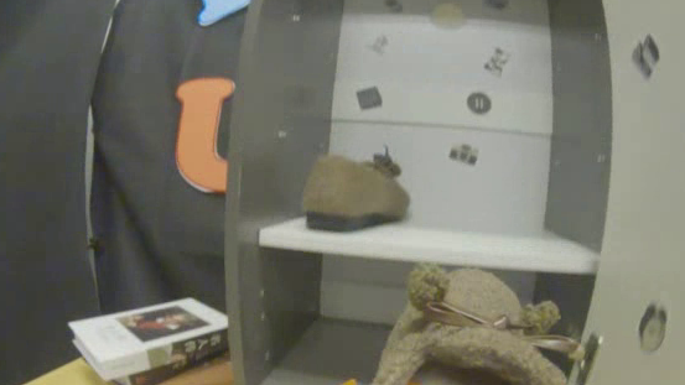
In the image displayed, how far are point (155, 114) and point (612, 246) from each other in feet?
3.288

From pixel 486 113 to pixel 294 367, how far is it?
496 millimetres

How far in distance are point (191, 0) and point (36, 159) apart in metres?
0.625

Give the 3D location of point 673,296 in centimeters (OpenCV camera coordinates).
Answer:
(20.8, 6.8, 18.5)

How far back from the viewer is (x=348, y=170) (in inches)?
16.30

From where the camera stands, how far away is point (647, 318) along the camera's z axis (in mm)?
210

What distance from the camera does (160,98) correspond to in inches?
37.28

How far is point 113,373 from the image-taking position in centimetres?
44.9

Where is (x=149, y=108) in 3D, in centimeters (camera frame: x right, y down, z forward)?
(-49.5, -25.9, 94.3)

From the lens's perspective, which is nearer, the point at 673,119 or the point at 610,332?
the point at 673,119

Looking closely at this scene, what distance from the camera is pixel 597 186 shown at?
14.54 inches

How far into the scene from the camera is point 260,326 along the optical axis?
1.354 ft

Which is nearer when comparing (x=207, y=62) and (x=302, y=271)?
(x=302, y=271)

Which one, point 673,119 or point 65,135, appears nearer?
point 673,119

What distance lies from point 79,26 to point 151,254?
29.70 inches

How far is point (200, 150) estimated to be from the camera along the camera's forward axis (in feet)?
2.955

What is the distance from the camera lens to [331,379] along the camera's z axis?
1.387ft

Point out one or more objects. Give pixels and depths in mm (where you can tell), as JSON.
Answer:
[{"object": "tan slipper-like shoe", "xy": [481, 338]}, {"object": "hinge", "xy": [586, 359]}, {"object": "grey shoe cabinet", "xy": [287, 149], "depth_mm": 478}]
